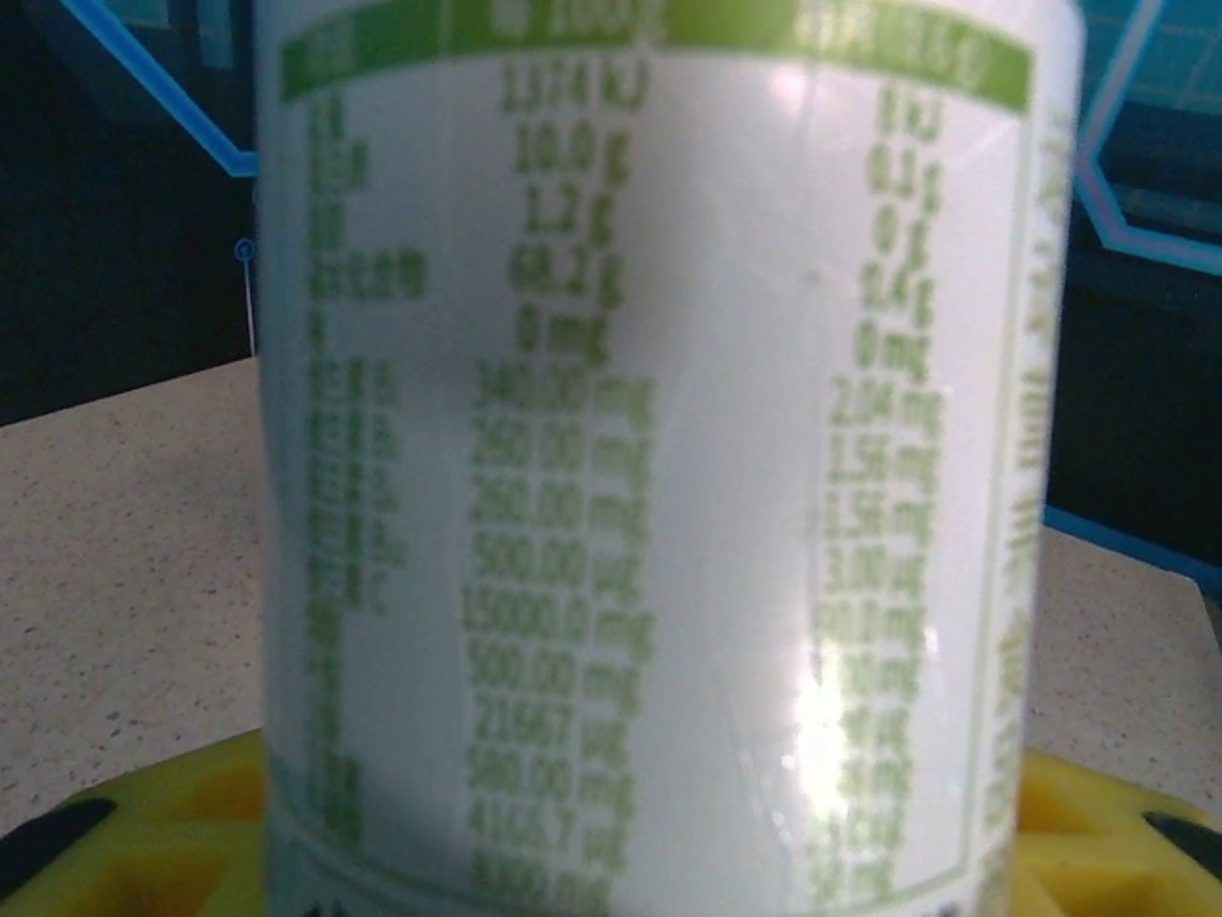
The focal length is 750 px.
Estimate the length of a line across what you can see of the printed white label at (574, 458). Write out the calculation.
Actual span ~ 5.2 cm
Endpoints: (266, 458), (1045, 458)
Span in the image = 1045 - 266 = 779 px
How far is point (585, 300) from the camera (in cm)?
4.1
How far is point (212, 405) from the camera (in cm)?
51.9
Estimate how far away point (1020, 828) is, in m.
0.06
